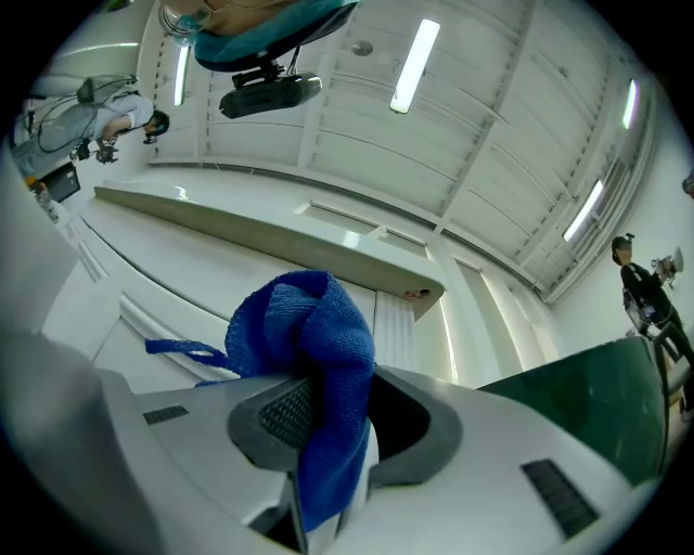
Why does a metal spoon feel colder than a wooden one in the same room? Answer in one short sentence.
Metal conducts heat away from your hand faster than wood does.

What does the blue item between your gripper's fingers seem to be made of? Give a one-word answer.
Fabric

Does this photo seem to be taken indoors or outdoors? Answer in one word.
Indoors

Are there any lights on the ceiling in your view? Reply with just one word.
Yes

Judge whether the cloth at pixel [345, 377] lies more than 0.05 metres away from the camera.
yes

